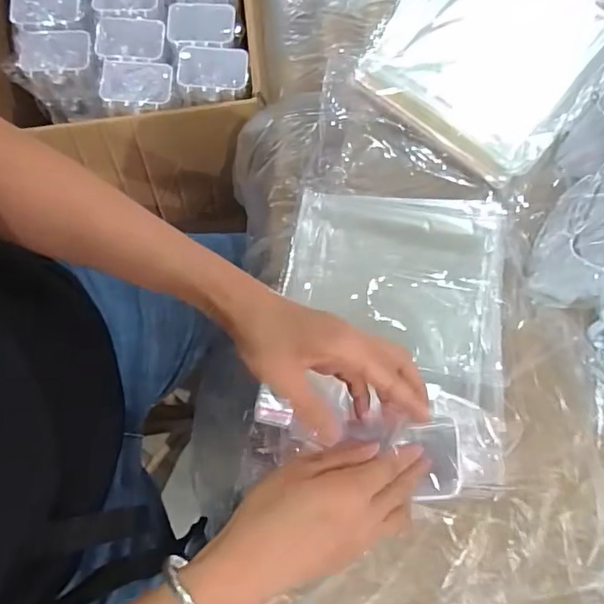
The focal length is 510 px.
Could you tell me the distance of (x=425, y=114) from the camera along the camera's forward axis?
0.55m

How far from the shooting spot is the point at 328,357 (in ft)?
1.03

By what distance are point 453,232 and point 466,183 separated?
0.192 feet

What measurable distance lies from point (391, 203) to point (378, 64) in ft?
0.54

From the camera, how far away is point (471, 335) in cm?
49.9

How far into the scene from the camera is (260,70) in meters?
0.65

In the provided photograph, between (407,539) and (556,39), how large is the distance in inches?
21.25

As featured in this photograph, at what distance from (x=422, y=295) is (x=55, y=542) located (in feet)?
1.21

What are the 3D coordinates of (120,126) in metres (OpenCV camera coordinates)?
(-0.229, -0.221, 0.620)

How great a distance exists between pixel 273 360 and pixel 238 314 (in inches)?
1.44

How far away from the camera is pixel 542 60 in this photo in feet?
1.81

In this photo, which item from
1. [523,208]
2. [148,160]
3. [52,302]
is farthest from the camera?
[148,160]

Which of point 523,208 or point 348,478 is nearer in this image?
point 348,478

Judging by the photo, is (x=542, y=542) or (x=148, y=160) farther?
(x=148, y=160)

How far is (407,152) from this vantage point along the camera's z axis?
0.55 meters

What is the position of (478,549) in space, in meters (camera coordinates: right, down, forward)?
(0.151, 0.212, 0.454)

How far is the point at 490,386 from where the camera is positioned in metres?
0.49

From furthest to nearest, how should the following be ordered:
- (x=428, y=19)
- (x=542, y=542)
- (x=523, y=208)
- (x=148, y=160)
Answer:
(x=148, y=160) > (x=428, y=19) > (x=523, y=208) > (x=542, y=542)

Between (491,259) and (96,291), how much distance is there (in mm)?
393

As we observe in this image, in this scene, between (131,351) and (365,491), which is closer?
(365,491)

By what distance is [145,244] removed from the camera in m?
0.32

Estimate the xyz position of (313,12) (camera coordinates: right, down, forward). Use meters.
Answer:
(0.014, -0.357, 0.610)

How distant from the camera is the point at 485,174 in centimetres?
53.5
